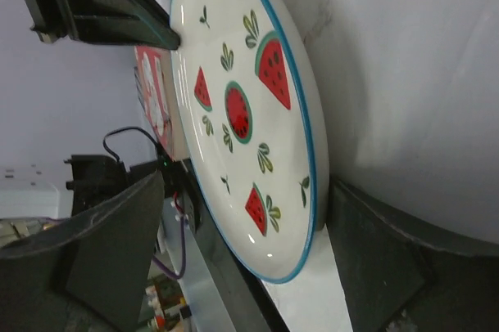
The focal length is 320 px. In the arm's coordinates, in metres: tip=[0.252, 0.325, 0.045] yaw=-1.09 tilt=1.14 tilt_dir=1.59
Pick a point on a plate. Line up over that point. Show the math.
Plate: at (242, 111)
Going straight down, the gripper lands at: (294, 166)
Gap right in the image: about -0.058 m
Gap up in the image: about 0.009 m
Image right, in the arm's axes = (cos(yaw), sin(yaw)) = (cos(-1.09), sin(-1.09)) = (0.462, -0.887)
Image up, in the arm's axes = (-sin(yaw), cos(yaw)) = (0.887, 0.462)
Move = gap right * image right + gap up * image up = -0.058 * (0.462, -0.887) + 0.009 * (0.887, 0.462) = (-0.019, 0.056) m
Target = tip + move = (0.252, 0.325) + (-0.019, 0.056) = (0.233, 0.381) m
Distance to move = sqrt((-0.019)^2 + 0.056^2) = 0.059 m
Lined up before moving (within 0.02 m)? 0.059 >= 0.02, so no
